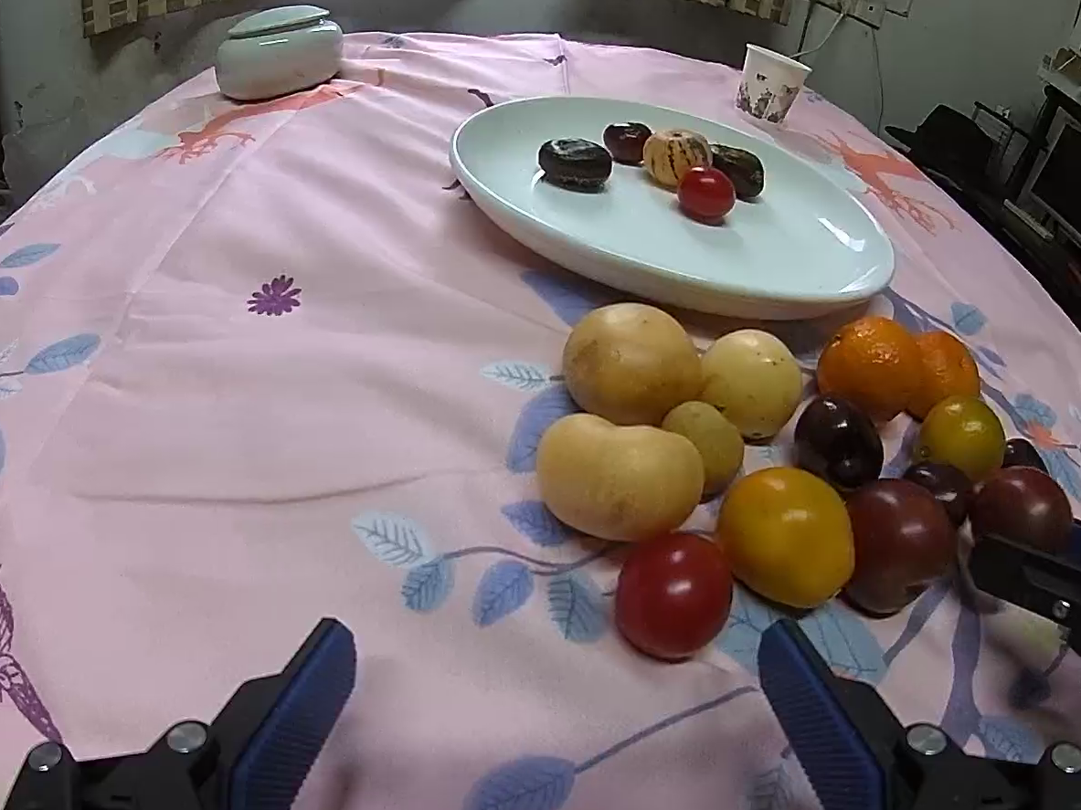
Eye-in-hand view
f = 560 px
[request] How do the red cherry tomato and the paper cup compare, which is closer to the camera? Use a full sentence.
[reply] Between the paper cup and the red cherry tomato, the nearer to the camera turns out to be the red cherry tomato.
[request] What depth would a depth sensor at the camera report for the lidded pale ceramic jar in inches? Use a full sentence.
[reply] The estimated depth of the lidded pale ceramic jar from the camera is 14.9 inches.
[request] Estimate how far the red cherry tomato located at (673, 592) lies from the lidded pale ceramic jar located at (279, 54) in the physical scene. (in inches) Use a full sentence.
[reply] Going straight from the lidded pale ceramic jar to the red cherry tomato covers 22.5 inches.
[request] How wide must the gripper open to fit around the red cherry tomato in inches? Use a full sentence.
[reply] The width of the red cherry tomato is 1.1 inches.
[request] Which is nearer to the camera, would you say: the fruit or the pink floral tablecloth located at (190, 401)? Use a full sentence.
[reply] Of the fruit and the pink floral tablecloth, the shallower in depth is the fruit.
